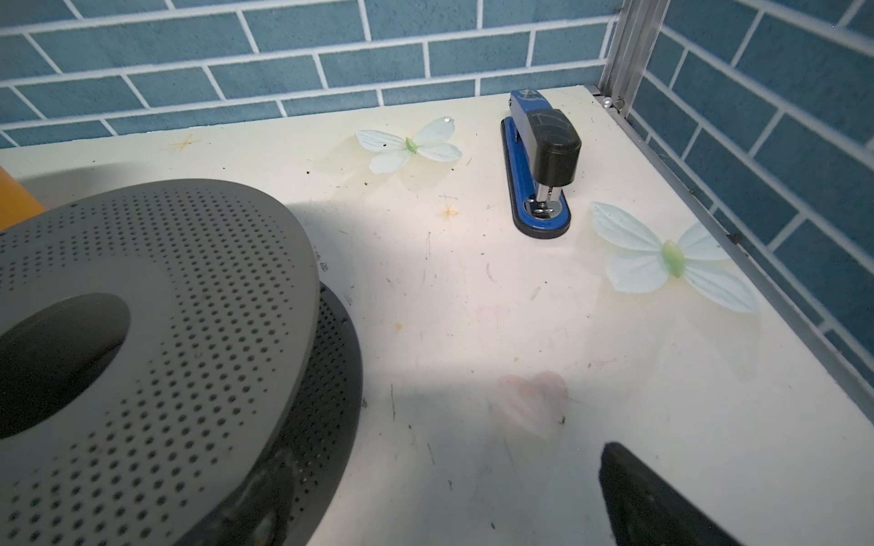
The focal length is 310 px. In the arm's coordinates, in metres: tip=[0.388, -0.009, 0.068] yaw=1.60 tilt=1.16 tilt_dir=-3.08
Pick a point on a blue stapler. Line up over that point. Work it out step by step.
Blue stapler: at (538, 164)
Going straight down, the gripper lands at: (449, 492)
Offset right in the image ≈ 0.064 m
Offset up in the image ≈ 0.165 m
Image right, in the arm's axes = (cos(yaw), sin(yaw)) = (cos(1.60), sin(1.60)) = (-0.029, 1.000)
Image up, in the arm's axes = (-sin(yaw), cos(yaw)) = (-1.000, -0.029)
Move = offset right × image right + offset up × image up = 0.064 × (-0.029, 1.000) + 0.165 × (-1.000, -0.029) = (-0.167, 0.059) m
Goal = tip + move = (0.388, -0.009) + (-0.167, 0.059) = (0.221, 0.050) m
Length of the move = √((-0.167)² + 0.059²) = 0.177 m
Lined up before moving (within 0.02 m)? 0.177 ≥ 0.02, so no
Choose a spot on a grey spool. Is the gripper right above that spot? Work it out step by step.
Grey spool: at (155, 331)
Going straight down, the gripper lands at: (449, 492)
Offset right in the image ≈ -0.108 m
Offset up in the image ≈ 0.041 m
Image right, in the arm's axes = (cos(yaw), sin(yaw)) = (cos(1.60), sin(1.60)) = (-0.029, 1.000)
Image up, in the arm's axes = (-sin(yaw), cos(yaw)) = (-1.000, -0.029)
Move = offset right × image right + offset up × image up = -0.108 × (-0.029, 1.000) + 0.041 × (-1.000, -0.029) = (-0.038, -0.109) m
Goal = tip + move = (0.388, -0.009) + (-0.038, -0.109) = (0.350, -0.118) m
Length of the move = √((-0.038)² + (-0.109)²) = 0.115 m
Lined up (within 0.02 m)? 0.115 ≥ 0.02, so no
